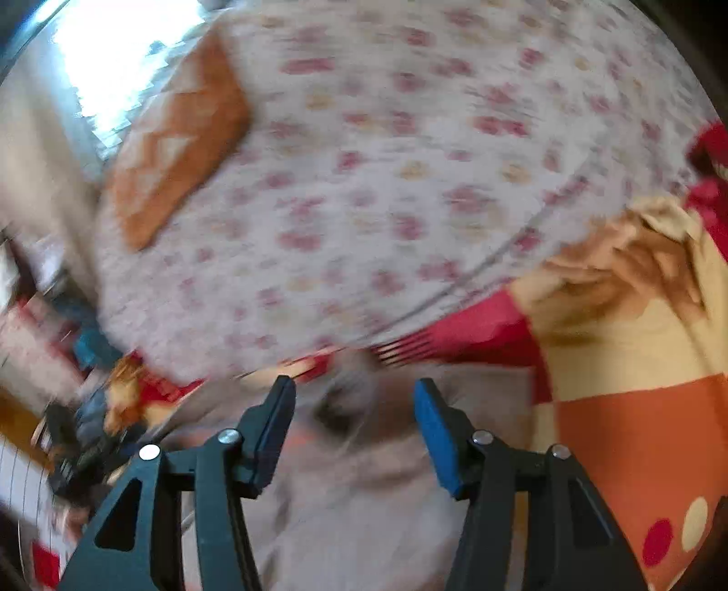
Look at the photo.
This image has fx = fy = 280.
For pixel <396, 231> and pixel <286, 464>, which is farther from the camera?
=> I'd go with pixel <396, 231>.
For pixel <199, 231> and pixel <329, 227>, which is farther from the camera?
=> I'd go with pixel <199, 231>.
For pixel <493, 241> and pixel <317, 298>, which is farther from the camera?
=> I'd go with pixel <317, 298>.
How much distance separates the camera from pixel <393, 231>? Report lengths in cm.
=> Approximately 26.1 centimetres.
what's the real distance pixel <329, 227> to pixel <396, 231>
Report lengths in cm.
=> Close to 7.5 centimetres.
